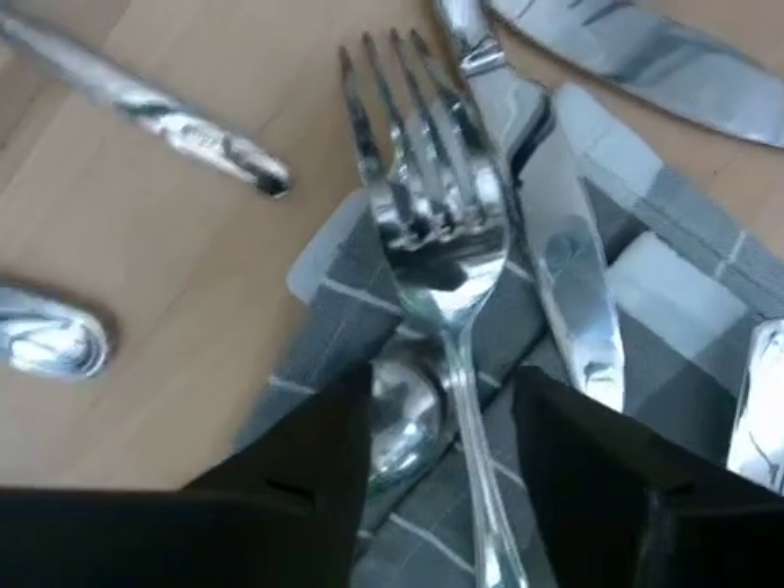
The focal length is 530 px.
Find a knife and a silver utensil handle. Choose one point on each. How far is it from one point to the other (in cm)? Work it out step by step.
Knife: pixel (647, 54), depth: about 12.9 cm
Silver utensil handle: pixel (498, 564), depth: about 13.2 cm
Difference in the image plane: about 13.2 cm
Depth difference = 13.2 - 12.9 = 0.3 cm
Distance = sqrt(difference in the image plane^2 + depth difference^2) = sqrt(13.2^2 + 0.3^2) = 13.2 cm
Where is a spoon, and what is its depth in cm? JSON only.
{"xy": [38, 334], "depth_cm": 12.9}
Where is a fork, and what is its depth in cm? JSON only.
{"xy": [441, 190], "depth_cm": 11.1}
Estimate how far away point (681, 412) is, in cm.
14.5
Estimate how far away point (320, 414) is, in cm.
8.0
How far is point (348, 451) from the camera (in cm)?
7.9
